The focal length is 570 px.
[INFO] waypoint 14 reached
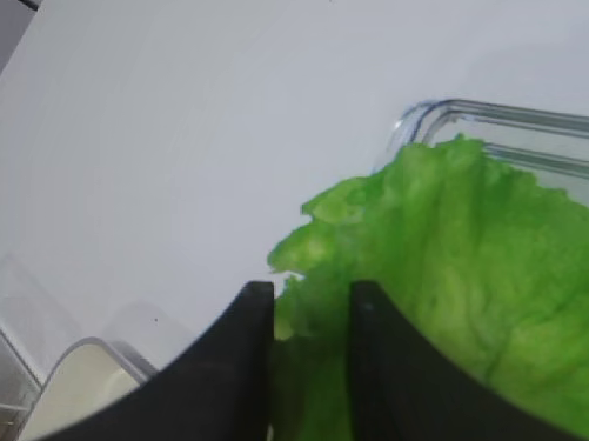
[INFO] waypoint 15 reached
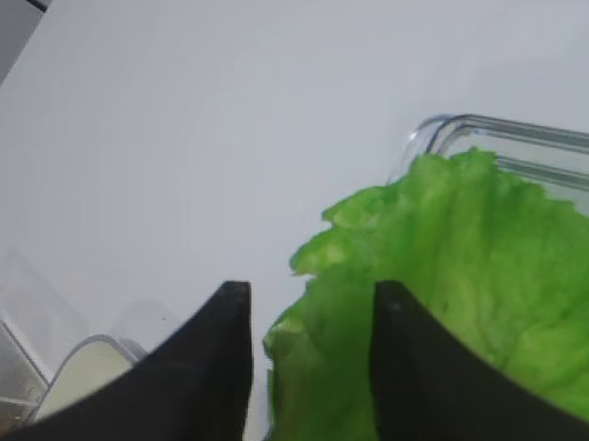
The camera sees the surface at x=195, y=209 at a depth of 0.333 m.
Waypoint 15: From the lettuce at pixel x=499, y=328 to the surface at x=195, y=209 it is 0.214 m.
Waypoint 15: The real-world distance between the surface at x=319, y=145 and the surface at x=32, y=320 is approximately 0.235 m.
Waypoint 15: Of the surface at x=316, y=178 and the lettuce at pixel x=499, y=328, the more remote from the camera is the surface at x=316, y=178.
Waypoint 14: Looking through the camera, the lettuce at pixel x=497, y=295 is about 0.148 m away.
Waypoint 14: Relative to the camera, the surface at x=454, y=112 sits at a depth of 0.235 m.
